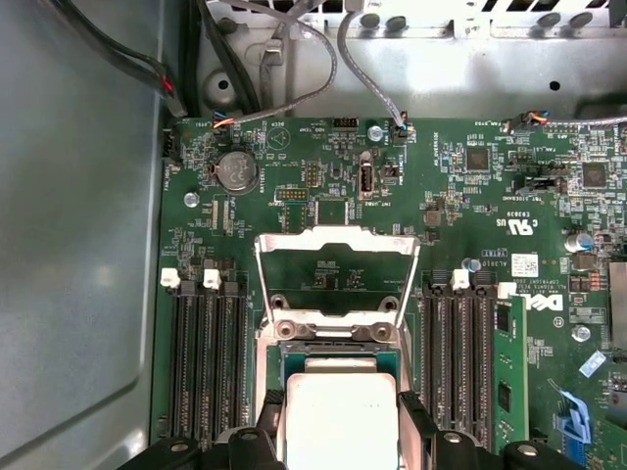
The green module located at (505, 376) — depth, in centimeters? Digits only.
Answer: 17.3
Depth check: which is nearer the camera, the cpu cover located at (338, 236) or the surface at (540, 48)?
Answer: cpu cover located at (338, 236)
Checking: how far is the surface at (30, 25) from my camera right now, in centimeters? Digits only.
Answer: 11.5
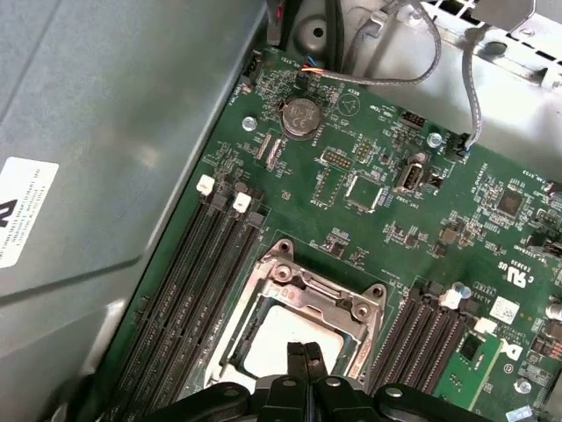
The green motherboard located at (369, 194) — depth, in centimeters? Digits only.
Answer: 18.8
Checking: how far is the surface at (385, 61) from my camera right now, in centimeters? Digits only.
Answer: 20.4
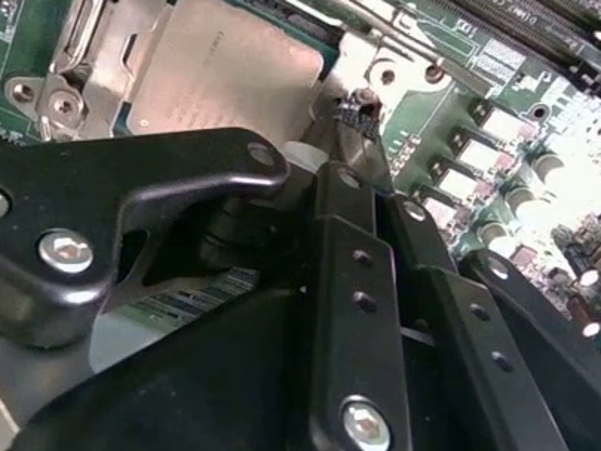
The surface at (218, 224) — depth, in centimeters? Digits only.
Answer: 11.1
Checking: how far is the surface at (71, 313) from my camera right now, in centimeters? Digits only.
Answer: 7.0
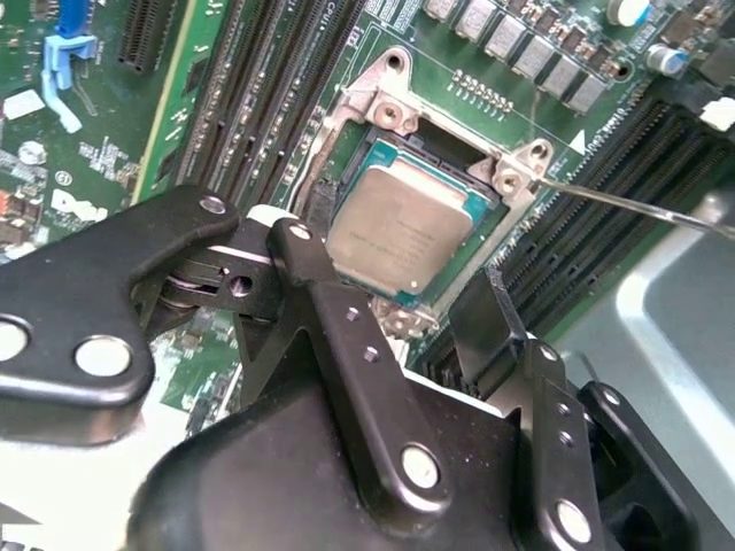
The surface at (690, 56) — depth, in centimeters? Digits only.
Answer: 13.2
Checking: how far is the surface at (430, 429) from my camera right now, in centimeters? Digits only.
Answer: 6.7
